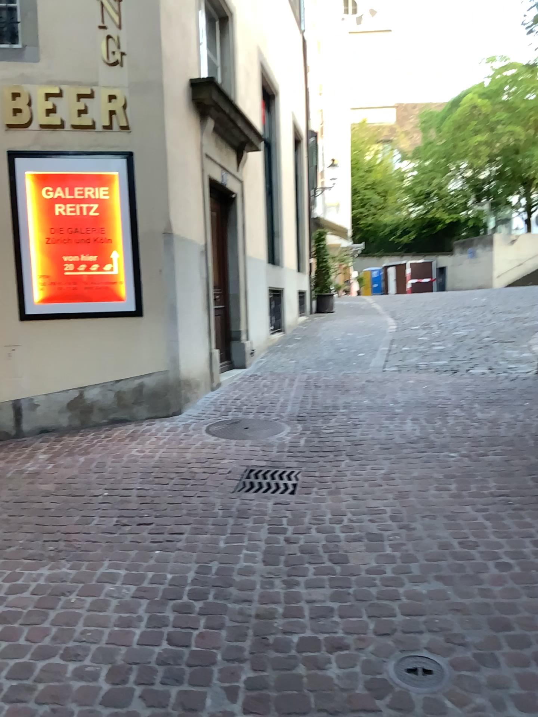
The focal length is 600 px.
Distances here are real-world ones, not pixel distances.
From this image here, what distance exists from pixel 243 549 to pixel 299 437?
6.58 ft

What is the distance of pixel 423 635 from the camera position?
2.14 meters

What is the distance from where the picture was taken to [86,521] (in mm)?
3240

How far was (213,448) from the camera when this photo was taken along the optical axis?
468 centimetres

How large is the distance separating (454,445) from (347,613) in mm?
2282

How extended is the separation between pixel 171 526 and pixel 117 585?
64cm

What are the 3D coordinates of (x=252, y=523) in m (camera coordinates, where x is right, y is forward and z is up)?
(-0.08, 3.19, -0.92)

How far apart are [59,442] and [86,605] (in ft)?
9.21

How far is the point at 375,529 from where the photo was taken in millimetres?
3047

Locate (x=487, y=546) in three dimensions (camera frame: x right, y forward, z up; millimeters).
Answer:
(1022, 2779, -910)

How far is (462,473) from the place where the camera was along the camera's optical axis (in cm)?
375

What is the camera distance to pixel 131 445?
4801 mm

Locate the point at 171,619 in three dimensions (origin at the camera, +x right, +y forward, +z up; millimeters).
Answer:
(-372, 2293, -1030)

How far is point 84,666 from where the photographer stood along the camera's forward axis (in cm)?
201

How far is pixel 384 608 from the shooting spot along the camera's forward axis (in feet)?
7.64

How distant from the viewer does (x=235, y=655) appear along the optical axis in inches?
82.0

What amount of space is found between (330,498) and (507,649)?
1.55m
